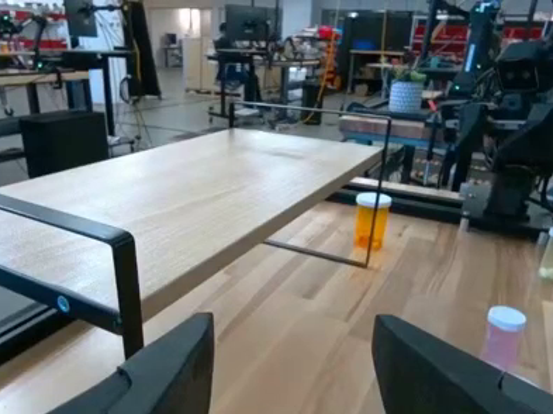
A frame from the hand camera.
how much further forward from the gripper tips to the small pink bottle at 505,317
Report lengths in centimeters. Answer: I'd say 21.5 centimeters.
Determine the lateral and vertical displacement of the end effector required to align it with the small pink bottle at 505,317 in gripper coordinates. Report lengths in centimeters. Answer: You'd move 17.7 centimeters right and 10.6 centimeters down.
